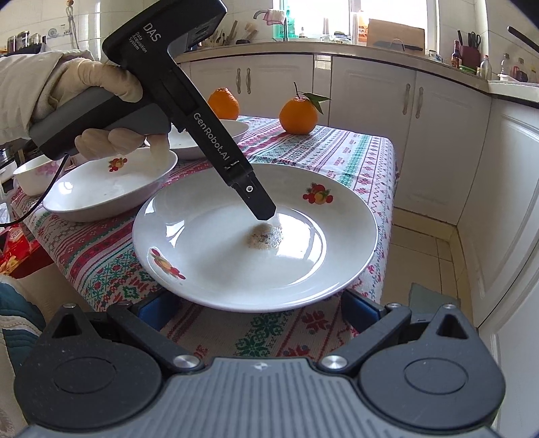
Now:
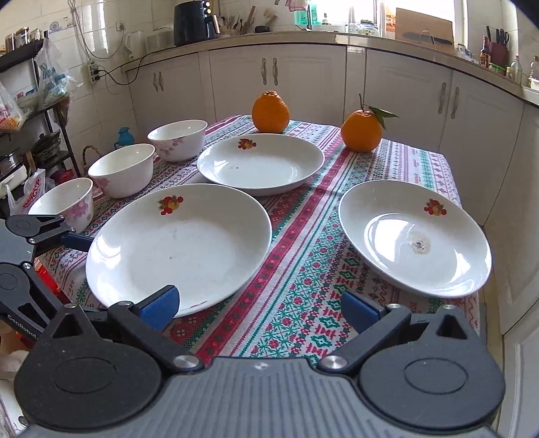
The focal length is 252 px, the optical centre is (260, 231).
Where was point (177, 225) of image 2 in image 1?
[119, 178]
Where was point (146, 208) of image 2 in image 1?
[98, 166]
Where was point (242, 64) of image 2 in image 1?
[219, 74]
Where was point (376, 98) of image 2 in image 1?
[341, 100]
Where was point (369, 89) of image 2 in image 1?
[335, 93]
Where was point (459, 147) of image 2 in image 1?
[426, 146]
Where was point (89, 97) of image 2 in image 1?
hidden
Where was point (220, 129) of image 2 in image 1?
hidden
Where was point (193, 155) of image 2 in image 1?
hidden
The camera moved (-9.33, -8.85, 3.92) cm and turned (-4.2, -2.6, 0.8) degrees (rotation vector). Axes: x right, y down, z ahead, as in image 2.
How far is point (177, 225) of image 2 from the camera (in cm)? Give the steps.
Same point in image 1: (119, 178)
Lens distortion: too large to triangulate
Depth by eye ≈ 27.3 cm
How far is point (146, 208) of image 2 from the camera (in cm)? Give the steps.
Same point in image 1: (98, 166)
Lens distortion: too large to triangulate
Depth by eye ≈ 27.1 cm
